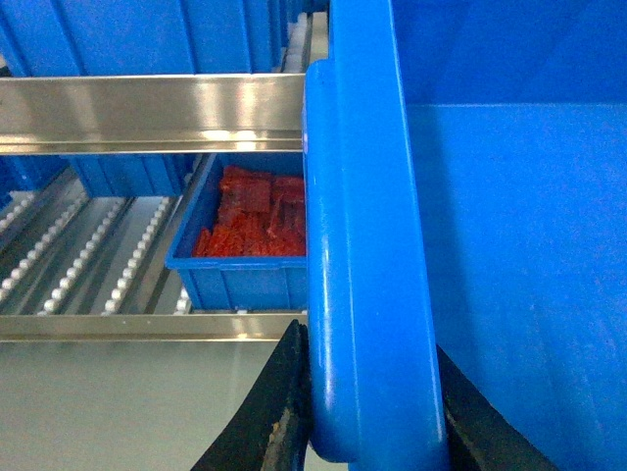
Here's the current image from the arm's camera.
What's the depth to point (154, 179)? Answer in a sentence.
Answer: The depth is 1.127 metres.
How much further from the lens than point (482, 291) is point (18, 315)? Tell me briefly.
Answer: 0.632 metres.
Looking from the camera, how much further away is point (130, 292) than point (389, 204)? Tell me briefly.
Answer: Looks like 0.926 metres.
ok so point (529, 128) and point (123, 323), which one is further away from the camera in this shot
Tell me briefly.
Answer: Point (123, 323), I'd say.
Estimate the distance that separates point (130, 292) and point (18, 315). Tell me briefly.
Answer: Approximately 0.231 metres.
